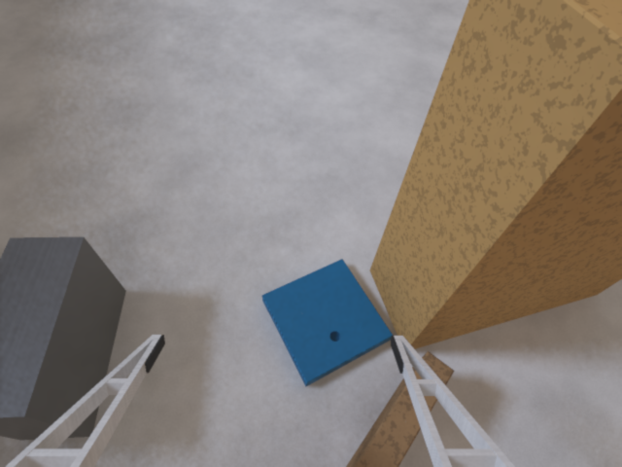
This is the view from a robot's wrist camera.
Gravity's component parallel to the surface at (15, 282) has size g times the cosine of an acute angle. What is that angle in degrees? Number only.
90
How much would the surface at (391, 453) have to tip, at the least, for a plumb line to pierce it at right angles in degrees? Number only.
0
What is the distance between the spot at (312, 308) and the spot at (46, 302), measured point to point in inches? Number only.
6
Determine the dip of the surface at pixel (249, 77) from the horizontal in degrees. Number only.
0
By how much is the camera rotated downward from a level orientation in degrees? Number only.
56
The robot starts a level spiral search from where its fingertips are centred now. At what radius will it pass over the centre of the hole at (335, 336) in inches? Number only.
2
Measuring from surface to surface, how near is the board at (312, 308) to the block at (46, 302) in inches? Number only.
4
